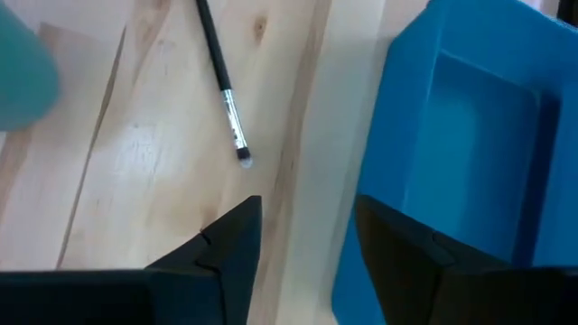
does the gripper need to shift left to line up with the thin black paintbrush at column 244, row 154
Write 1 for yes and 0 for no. 1
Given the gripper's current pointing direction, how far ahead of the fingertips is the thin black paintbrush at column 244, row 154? 9.6 cm
